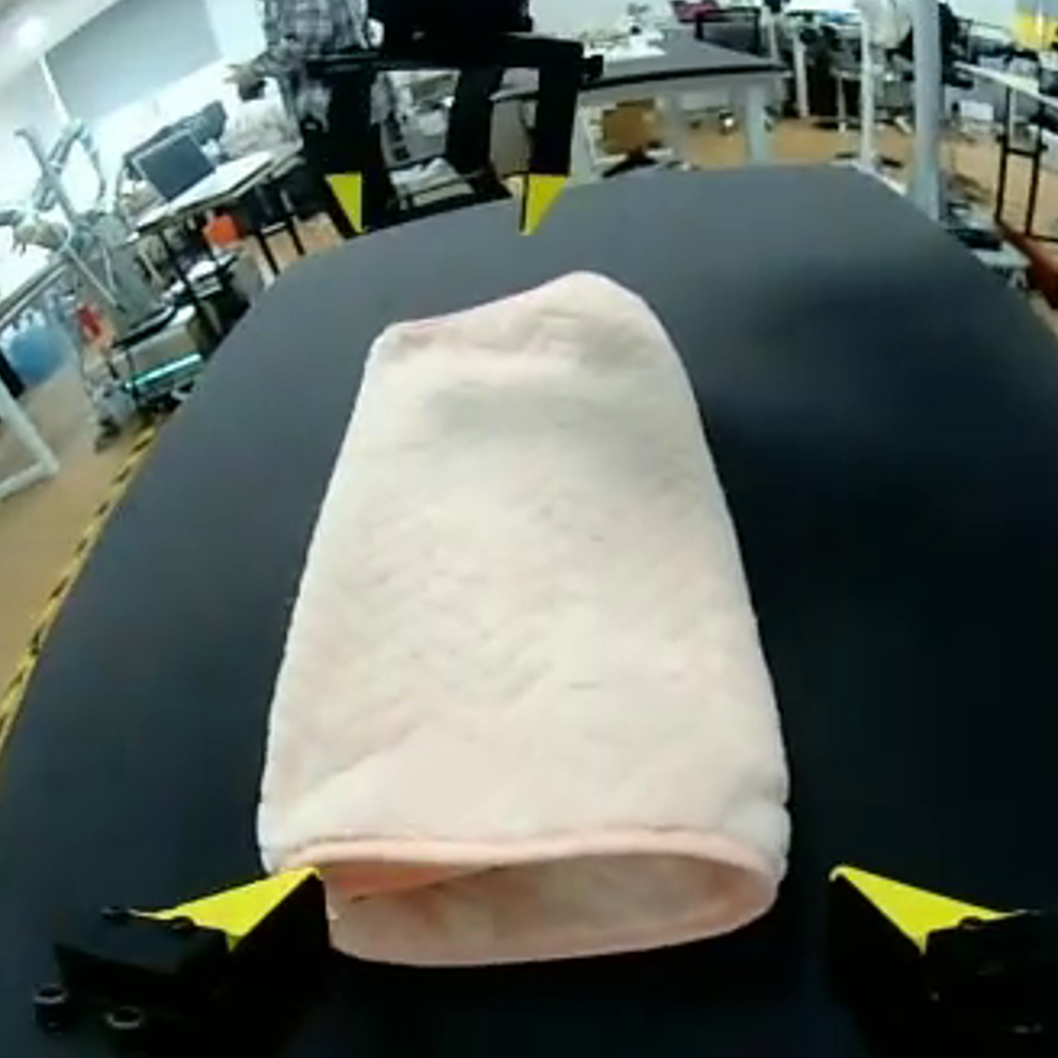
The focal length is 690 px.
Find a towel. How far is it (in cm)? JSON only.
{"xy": [527, 733], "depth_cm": 19.5}
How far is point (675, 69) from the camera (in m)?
1.187
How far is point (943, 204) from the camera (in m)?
1.775
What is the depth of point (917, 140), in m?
1.619
